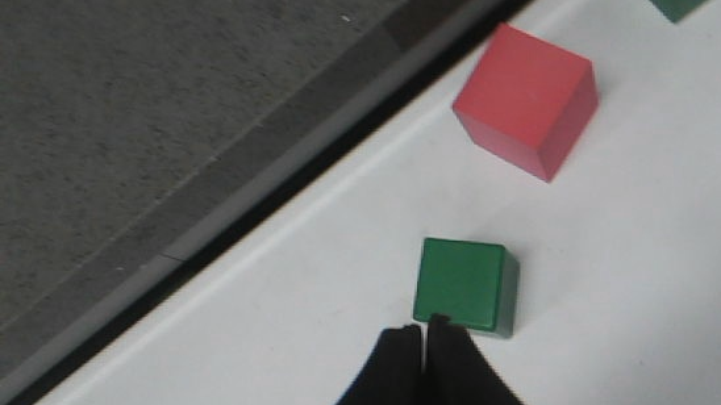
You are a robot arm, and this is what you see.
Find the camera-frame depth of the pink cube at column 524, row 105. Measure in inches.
The pink cube at column 524, row 105 sits about 14.5 inches away.

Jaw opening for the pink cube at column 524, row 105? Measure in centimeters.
About 7.8 centimeters across.

